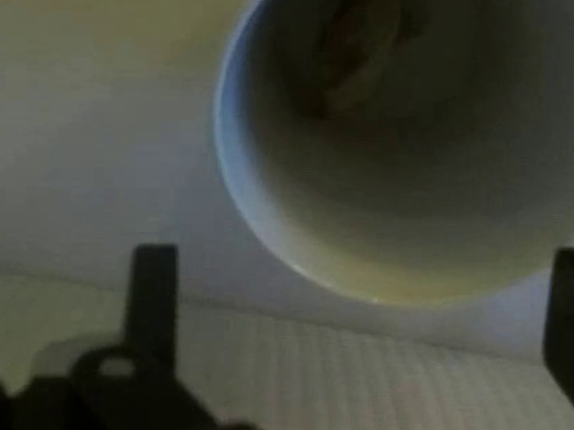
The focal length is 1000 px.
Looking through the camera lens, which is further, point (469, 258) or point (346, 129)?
point (346, 129)

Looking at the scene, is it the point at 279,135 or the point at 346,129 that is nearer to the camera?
the point at 279,135

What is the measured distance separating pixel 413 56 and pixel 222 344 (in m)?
0.10

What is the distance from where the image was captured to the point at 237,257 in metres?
0.32

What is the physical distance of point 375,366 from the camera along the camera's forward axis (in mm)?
304

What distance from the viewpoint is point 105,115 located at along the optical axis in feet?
1.00

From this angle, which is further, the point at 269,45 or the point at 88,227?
the point at 88,227

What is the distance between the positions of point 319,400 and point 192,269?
2.76 inches

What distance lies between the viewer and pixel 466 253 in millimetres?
206

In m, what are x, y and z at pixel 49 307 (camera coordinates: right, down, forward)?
(-0.074, 0.029, 0.306)

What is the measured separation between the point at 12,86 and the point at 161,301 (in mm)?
182

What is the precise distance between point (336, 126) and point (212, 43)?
47mm

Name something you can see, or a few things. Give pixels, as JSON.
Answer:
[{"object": "upright white mug", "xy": [481, 142]}]

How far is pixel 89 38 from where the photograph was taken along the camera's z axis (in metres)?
0.30

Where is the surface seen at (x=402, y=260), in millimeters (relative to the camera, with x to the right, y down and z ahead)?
(23, 9, 210)

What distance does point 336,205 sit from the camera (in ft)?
0.77

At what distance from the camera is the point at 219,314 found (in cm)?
32.1

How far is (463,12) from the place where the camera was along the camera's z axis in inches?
10.92
